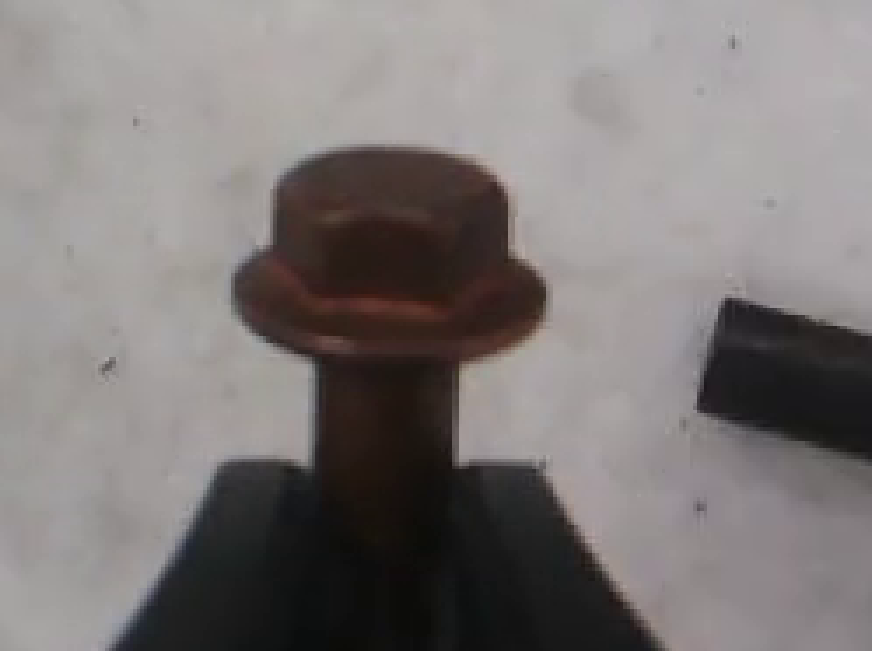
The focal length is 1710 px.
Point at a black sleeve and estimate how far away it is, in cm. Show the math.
Pixel: (831, 386)
Edge pixels: (813, 447), (846, 326)
Apparent size = √((846 - 813)² + (447 - 326)²) = 125 px
Physical size ≈ 1.8 cm
Distance from the camera = focal length · physical size / apparent size = 1710 · 1.8 / 125 = 24.6 cm
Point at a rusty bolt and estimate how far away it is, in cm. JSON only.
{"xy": [386, 271], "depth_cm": 10.7}
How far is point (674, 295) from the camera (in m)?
0.261
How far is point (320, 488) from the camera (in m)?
0.109
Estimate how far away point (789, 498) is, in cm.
25.2
